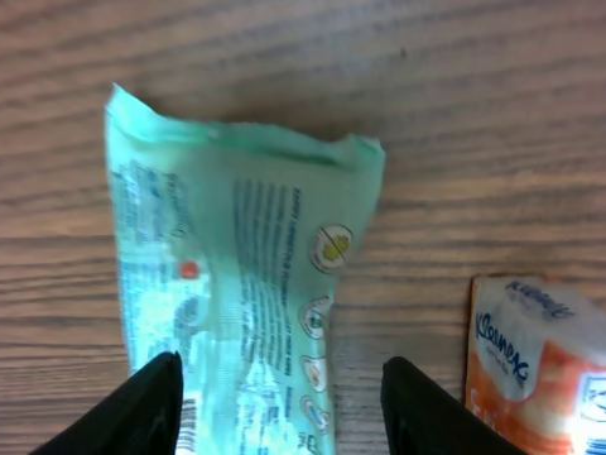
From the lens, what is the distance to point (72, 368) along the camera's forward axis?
0.150 m

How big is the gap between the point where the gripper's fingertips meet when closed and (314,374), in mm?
46

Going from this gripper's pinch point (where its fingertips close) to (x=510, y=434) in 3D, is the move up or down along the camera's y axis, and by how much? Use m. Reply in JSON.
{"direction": "down", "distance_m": 0.022}

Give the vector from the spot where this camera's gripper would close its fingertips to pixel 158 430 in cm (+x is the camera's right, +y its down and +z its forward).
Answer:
(-2.4, 0.5, -1.7)

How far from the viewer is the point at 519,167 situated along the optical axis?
0.434 feet

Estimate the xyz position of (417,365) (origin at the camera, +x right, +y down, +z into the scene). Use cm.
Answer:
(4.1, 5.0, 14.9)

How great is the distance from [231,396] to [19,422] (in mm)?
92

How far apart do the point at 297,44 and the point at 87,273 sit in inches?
4.11

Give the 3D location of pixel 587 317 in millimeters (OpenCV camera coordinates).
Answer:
(73, 23, 107)

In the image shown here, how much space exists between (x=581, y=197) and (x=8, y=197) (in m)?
0.190

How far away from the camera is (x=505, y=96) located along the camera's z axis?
0.417 ft

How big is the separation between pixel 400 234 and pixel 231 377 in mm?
73

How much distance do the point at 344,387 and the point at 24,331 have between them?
120mm

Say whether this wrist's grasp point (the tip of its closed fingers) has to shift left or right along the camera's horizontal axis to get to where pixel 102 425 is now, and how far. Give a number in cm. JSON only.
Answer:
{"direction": "left", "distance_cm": 2.6}

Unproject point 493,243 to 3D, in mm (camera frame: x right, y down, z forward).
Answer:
(63, 5, 138)

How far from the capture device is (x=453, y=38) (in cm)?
12.3

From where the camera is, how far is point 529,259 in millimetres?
139

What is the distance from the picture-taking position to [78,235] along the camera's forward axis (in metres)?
0.138

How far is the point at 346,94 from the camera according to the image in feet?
0.417

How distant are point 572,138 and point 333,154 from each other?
75mm

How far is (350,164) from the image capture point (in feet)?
0.421

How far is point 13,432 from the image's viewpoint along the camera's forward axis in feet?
0.514

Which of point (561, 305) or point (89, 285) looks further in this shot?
point (89, 285)
